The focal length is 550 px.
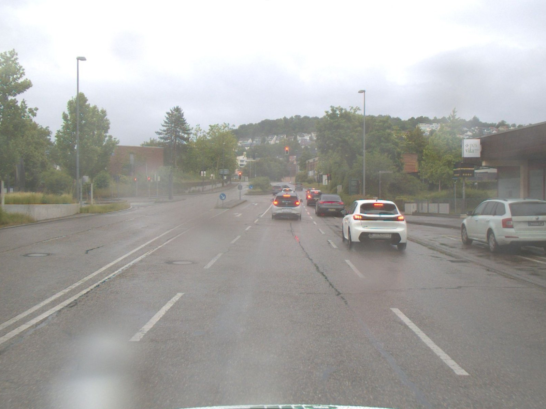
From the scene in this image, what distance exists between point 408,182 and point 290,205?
42.8 metres

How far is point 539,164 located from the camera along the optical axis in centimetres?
2548

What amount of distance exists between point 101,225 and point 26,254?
10.5 metres

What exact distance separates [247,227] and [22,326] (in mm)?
17580

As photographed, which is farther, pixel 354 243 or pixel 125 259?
pixel 354 243

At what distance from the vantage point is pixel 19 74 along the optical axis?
24.6 metres

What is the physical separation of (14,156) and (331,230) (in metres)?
14.5

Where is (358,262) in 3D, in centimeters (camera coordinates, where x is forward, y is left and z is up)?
(1288, -199, -130)

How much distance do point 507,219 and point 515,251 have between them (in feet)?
2.80

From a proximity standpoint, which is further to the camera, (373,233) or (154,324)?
(373,233)

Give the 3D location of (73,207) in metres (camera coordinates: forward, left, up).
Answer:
(33.26, 12.12, -0.17)

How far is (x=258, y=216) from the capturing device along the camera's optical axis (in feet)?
107

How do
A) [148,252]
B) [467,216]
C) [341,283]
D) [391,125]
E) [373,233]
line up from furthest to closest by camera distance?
[391,125] > [467,216] > [373,233] > [148,252] > [341,283]

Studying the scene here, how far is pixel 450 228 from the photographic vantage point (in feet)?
77.7

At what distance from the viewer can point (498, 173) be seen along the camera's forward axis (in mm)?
28673

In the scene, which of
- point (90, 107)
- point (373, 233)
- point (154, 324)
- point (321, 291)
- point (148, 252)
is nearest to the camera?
point (154, 324)

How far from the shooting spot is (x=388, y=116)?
59834 mm

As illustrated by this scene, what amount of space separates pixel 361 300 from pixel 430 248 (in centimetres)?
889

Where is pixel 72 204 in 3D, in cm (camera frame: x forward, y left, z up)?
(3328, 1215, 1)

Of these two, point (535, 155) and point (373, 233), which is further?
point (535, 155)

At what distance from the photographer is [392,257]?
46.7ft

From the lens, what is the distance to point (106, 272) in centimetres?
1070

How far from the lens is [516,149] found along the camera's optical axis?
23.4 metres
